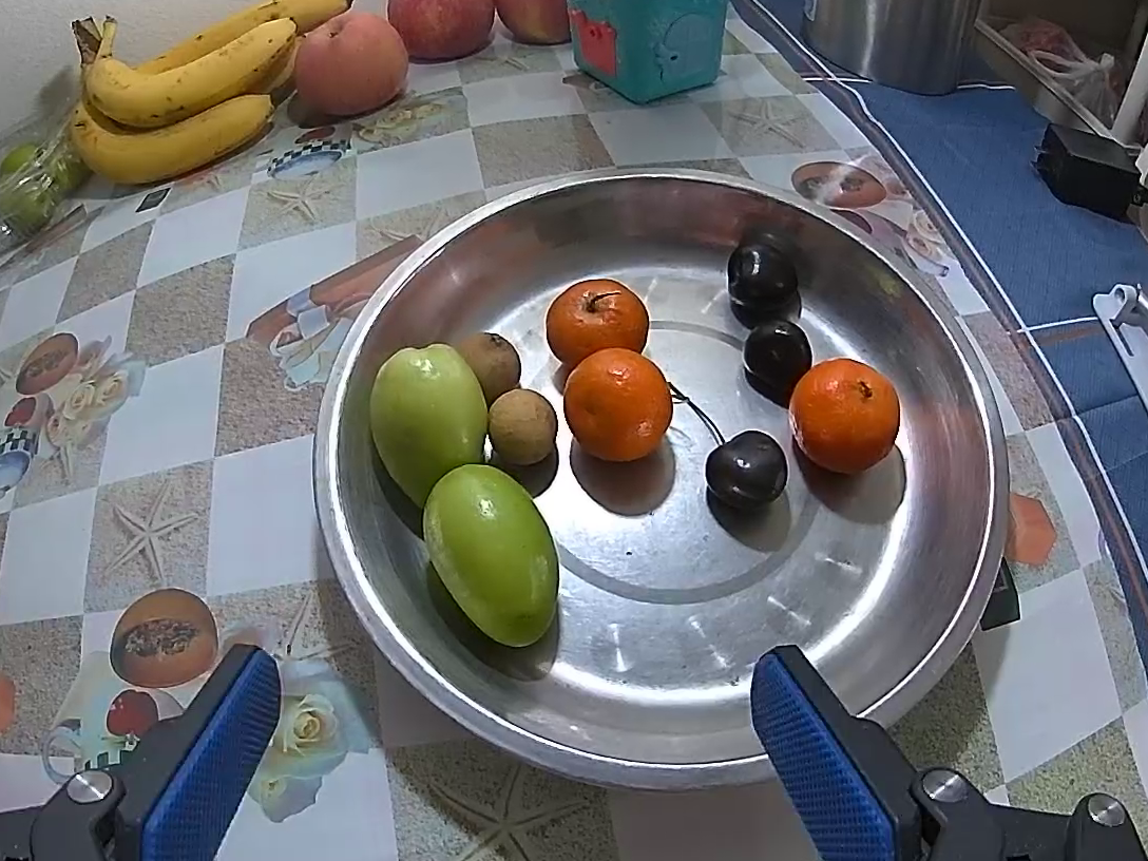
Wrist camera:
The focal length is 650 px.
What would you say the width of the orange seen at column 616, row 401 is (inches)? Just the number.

1.4

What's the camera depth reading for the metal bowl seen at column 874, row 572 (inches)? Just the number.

7.6

